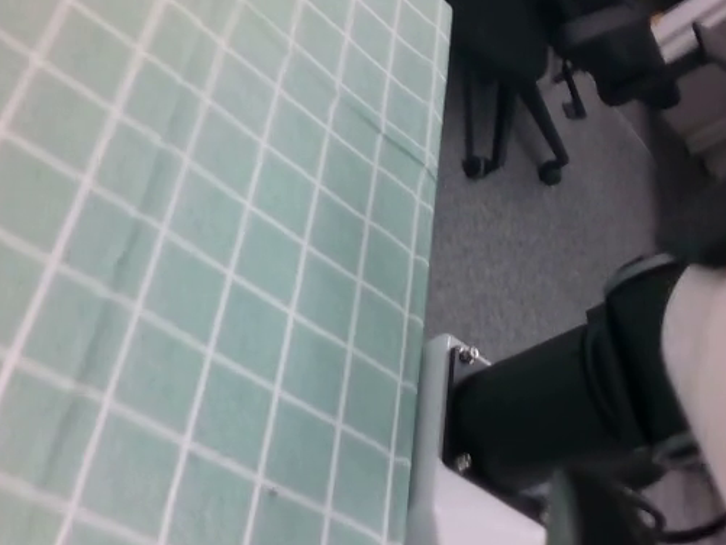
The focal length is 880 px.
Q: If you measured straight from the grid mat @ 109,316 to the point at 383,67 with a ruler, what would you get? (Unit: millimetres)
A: 259
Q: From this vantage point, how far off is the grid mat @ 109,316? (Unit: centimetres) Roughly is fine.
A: 30
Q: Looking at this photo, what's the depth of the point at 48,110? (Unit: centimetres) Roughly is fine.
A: 32
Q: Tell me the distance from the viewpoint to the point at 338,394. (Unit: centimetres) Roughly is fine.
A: 37
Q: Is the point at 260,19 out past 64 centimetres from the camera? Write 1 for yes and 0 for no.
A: 0
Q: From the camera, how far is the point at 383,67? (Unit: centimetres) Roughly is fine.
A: 50
